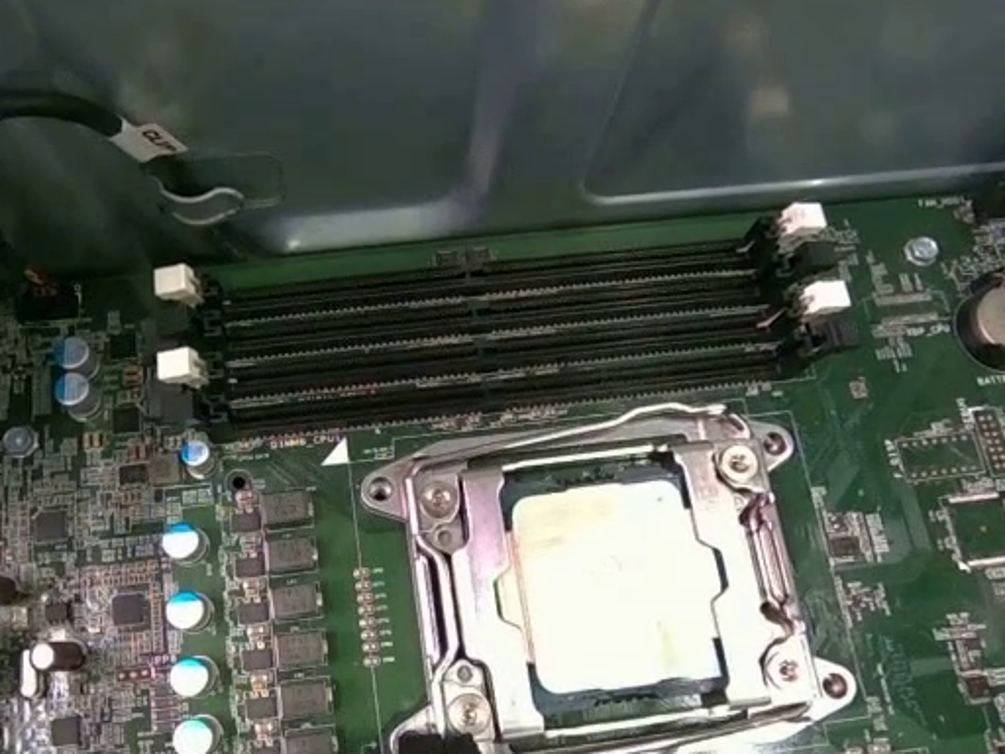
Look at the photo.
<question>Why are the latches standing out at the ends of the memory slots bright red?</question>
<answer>They aren't red; the latches that stand out are white.</answer>
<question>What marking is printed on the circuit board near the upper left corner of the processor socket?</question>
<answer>a white triangle</answer>
<question>Check whether the width of the cpu at pixel (615, 576) is under 0.09 m. Write 1 for yes and 0 for no.</question>
<answer>1</answer>
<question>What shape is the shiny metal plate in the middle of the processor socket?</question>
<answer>It is roughly square, with small tabs sticking out at the sides.</answer>
<question>What's the range from the camera to the cpu at pixel (615, 576) in m?</question>
<answer>Around 0.168 m</answer>
